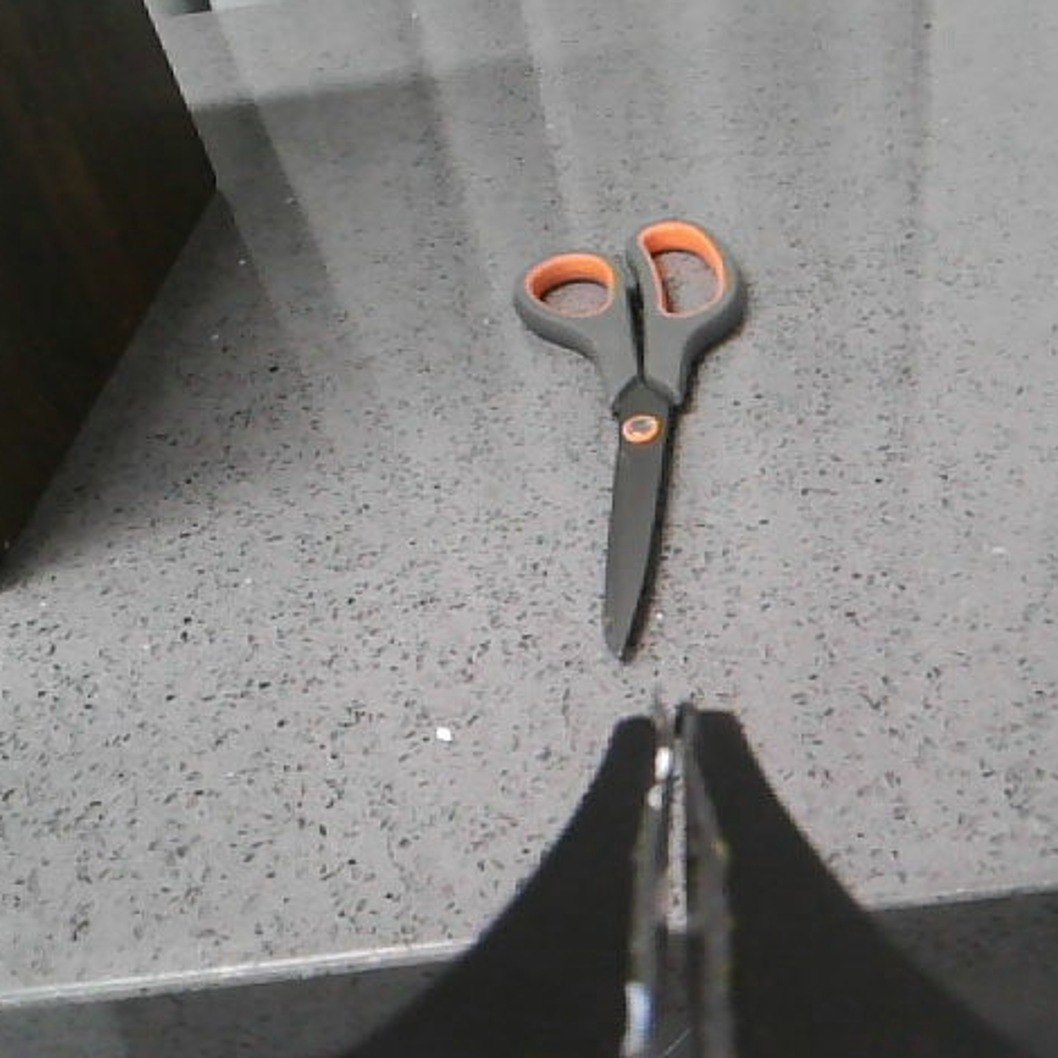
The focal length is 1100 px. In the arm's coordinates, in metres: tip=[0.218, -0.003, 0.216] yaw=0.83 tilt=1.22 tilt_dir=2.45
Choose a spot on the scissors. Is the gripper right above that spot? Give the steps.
Scissors: at (647, 347)
Where the gripper would land: below the picture
Error right in the picture: about -0.020 m
Error up in the picture: about 0.230 m
Picture right, in the arm's axes = (cos(yaw), sin(yaw)) = (cos(0.83), sin(0.83)) = (0.675, 0.738)
Picture up, in the arm's axes = (-sin(yaw), cos(yaw)) = (-0.738, 0.675)
Move = error right * picture right + error up * picture up = -0.020 * (0.675, 0.738) + 0.230 * (-0.738, 0.675) = (-0.183, 0.140) m
Goal = tip + move = (0.218, -0.003) + (-0.183, 0.140) = (0.035, 0.137) m
Distance to move = sqrt((-0.183)^2 + 0.140^2) = 0.230 m
Lined up (within 0.02 m)? 0.230 >= 0.02, so no
